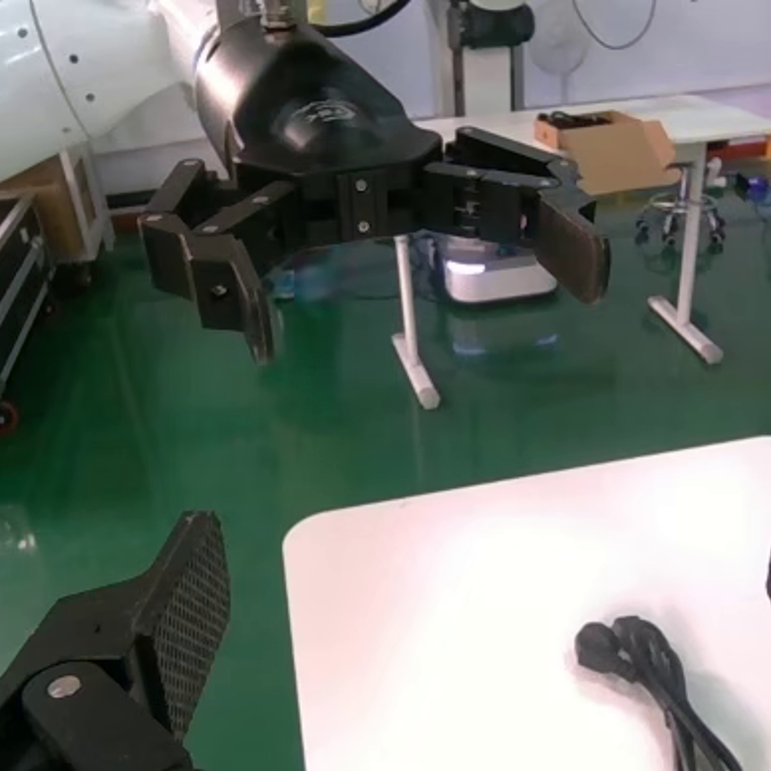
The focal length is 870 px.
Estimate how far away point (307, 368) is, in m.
2.859
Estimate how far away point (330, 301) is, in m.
3.345
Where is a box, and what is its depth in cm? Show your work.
Position in the image: (620, 150)
Endpoints: (601, 112), (611, 191)
Span in the image = √((611 - 601)² + (191 - 112)²) = 80 px
Physical span ≈ 20.9 cm
Depth = focal length · physical span / span in the image = 870 · 20.9 / 80 = 227.3 cm
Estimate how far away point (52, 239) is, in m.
3.336
